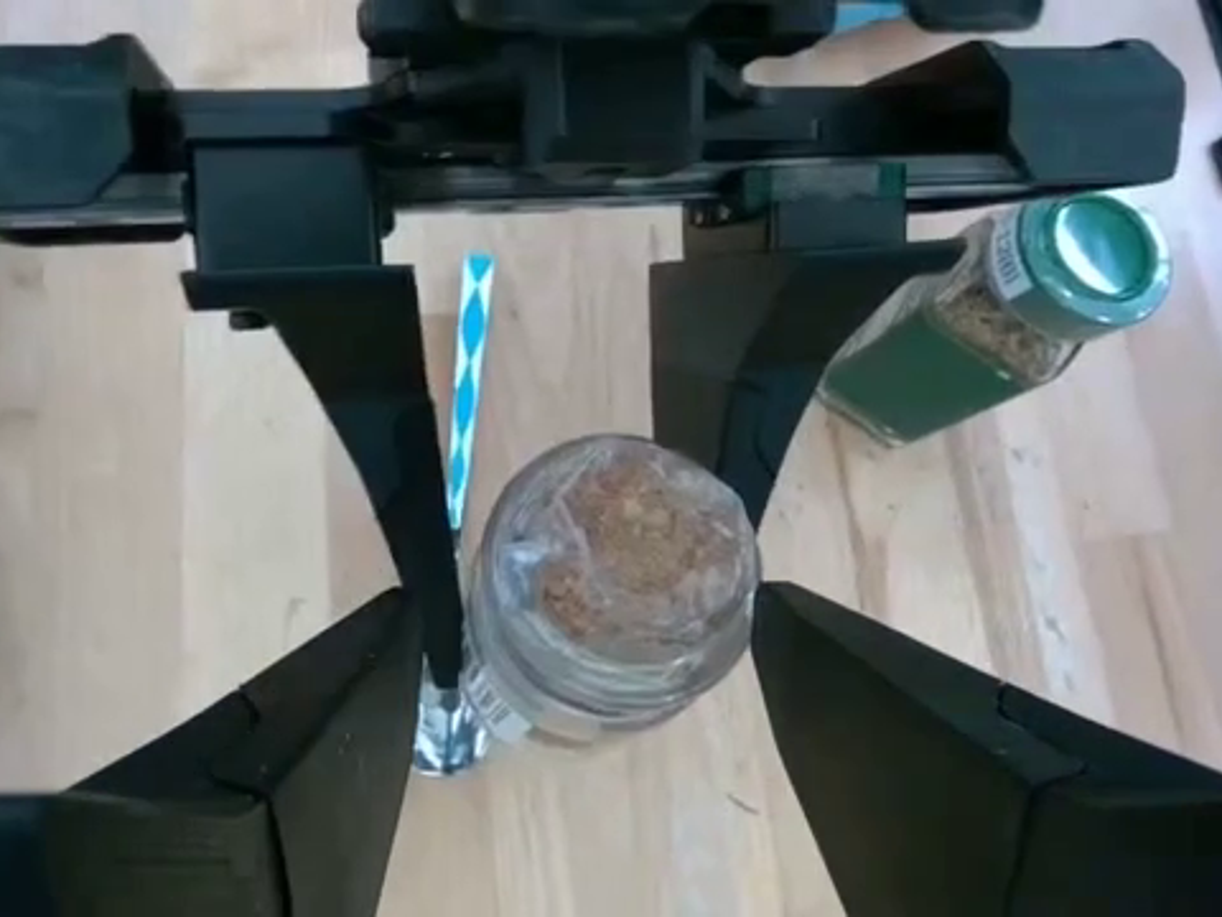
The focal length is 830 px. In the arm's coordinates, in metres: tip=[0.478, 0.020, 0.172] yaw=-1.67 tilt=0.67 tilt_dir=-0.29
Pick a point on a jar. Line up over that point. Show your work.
Jar: at (976, 332)
Spot straight below the gripper: (581, 610)
Error right in the image ≈ 0.140 m
Error up in the image ≈ 0.094 m
Image right, in the arm's axes = (cos(yaw), sin(yaw)) = (cos(-1.67), sin(-1.67)) = (-0.099, -0.995)
Image up, in the arm's axes = (-sin(yaw), cos(yaw)) = (0.995, -0.099)
Move = error right × image right + error up × image up = 0.140 × (-0.099, -0.995) + 0.094 × (0.995, -0.099) = (0.080, -0.149) m
New position = tip + move = (0.478, 0.020) + (0.080, -0.149) = (0.558, -0.129) m
Length of the move = √(0.080² + (-0.149)²) = 0.169 m
Lined up before moving (within 0.02 m)? 0.169 ≥ 0.02, so no
